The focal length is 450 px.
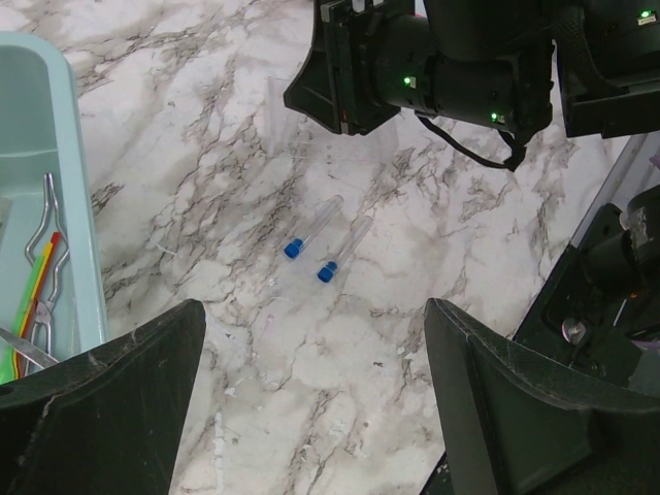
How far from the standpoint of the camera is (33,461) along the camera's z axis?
0.063m

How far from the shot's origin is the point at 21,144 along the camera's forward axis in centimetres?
34.9

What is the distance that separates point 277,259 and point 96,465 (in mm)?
341

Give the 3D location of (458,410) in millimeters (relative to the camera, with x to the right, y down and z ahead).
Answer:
(32, 41, 112)

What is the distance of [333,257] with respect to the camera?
43.4 centimetres

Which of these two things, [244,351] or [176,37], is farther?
[176,37]

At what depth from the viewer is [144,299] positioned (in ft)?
1.237

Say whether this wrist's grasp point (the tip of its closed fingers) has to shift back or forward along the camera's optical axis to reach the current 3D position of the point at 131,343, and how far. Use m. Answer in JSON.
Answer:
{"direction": "back", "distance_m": 0.047}

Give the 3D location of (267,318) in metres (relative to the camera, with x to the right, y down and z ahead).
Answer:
(-0.055, 0.063, 0.396)

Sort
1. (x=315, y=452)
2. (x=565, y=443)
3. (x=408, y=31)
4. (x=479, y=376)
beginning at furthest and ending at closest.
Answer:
(x=315, y=452), (x=408, y=31), (x=479, y=376), (x=565, y=443)

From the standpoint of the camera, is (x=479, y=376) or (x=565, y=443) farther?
(x=479, y=376)

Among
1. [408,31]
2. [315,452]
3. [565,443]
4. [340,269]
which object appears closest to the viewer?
[565,443]

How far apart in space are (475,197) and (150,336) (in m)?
0.454

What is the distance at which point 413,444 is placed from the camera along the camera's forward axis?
0.383m

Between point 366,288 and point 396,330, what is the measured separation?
0.049 meters

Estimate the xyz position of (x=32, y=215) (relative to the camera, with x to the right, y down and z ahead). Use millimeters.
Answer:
(-250, -27, 377)

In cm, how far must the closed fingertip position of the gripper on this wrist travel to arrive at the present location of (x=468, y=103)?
17.4

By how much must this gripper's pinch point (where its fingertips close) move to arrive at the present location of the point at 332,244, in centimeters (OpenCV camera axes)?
(0.7, -2.3, 28.9)

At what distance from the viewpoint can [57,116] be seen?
10.42 inches

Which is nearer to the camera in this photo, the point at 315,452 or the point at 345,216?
the point at 315,452

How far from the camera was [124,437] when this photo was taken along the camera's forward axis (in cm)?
9.0

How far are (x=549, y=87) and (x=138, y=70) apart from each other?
1.296ft

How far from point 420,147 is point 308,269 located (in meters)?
0.203

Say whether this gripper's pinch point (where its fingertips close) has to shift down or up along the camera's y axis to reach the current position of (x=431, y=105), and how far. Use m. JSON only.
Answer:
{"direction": "up", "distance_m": 0.110}

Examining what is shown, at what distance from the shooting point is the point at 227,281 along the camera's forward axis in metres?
0.400

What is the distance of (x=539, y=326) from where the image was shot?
458 millimetres

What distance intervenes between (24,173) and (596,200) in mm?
611
